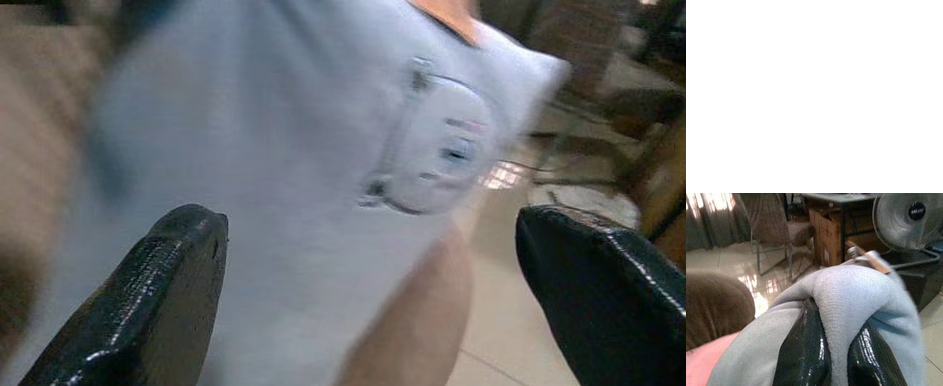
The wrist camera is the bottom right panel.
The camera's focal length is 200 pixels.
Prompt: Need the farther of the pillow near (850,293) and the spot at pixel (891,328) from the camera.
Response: spot at pixel (891,328)

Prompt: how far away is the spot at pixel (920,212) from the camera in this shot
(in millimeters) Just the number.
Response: 993

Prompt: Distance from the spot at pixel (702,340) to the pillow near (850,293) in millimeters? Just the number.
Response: 654

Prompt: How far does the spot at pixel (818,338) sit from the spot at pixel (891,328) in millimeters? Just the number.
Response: 46

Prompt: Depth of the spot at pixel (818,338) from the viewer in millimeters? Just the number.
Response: 63

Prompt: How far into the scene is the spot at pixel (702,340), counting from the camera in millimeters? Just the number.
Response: 602

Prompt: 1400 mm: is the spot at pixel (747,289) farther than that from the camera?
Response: Nope.

